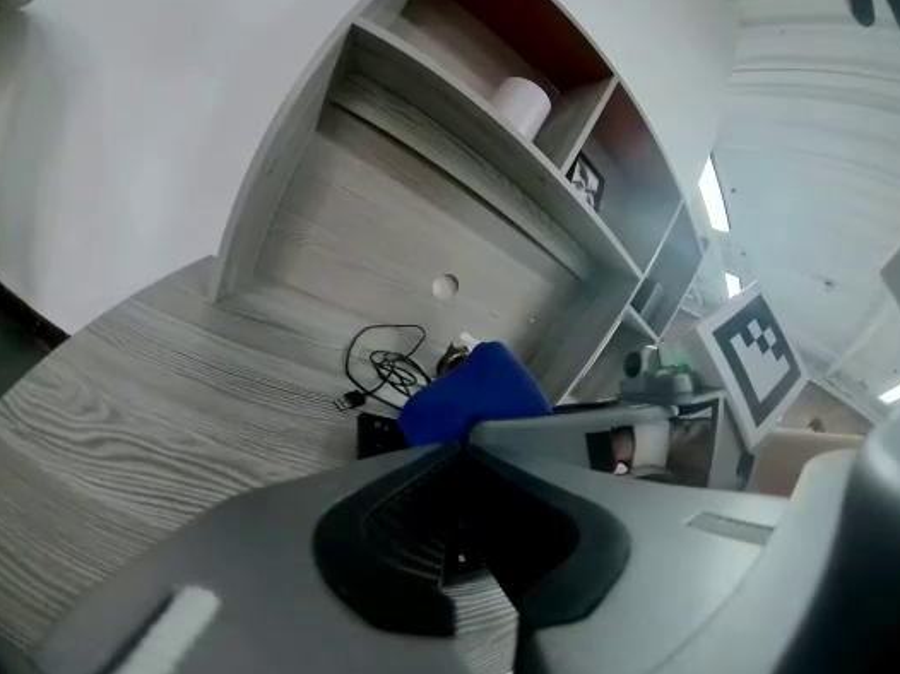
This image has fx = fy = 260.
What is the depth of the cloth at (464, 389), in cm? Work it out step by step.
Real size ~ 8.5 cm
Endpoints: (401, 409), (527, 371)
Size in the image = sqrt((527 - 401)**2 + (409 - 371)**2) = 132 px
Depth = focal length * real size / size in the image = 260 * 8.5 / 132 = 16.7 cm
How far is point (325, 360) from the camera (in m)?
0.268
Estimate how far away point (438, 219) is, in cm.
41.7
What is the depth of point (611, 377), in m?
0.687
